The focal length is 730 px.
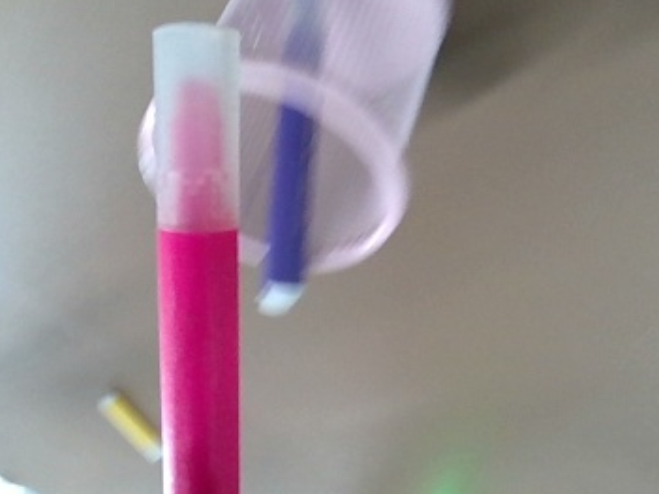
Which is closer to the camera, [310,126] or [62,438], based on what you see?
[310,126]

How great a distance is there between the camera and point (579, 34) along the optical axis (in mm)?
278

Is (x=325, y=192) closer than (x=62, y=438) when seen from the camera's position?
Yes

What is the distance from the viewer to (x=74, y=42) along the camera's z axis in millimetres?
344

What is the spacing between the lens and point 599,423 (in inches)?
19.22

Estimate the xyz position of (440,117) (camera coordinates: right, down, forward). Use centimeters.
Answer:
(4.7, -5.5, 32.4)

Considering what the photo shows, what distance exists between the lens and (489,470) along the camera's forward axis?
0.59 metres

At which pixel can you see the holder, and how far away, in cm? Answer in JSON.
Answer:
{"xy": [350, 42], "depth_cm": 24.9}

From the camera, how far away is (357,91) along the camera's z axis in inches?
8.73

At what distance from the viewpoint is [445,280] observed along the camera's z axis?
41.3 cm

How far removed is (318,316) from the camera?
47.9 cm

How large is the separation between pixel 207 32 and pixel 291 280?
13.1 cm

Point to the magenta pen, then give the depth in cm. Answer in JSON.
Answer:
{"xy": [203, 350], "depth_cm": 12.9}

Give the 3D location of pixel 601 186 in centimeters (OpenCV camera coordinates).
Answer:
(11.7, -2.5, 33.1)

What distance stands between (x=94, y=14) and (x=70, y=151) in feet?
0.35

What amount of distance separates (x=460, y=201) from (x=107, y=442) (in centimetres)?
63.6

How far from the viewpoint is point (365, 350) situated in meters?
0.50

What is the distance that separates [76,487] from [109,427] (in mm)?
367
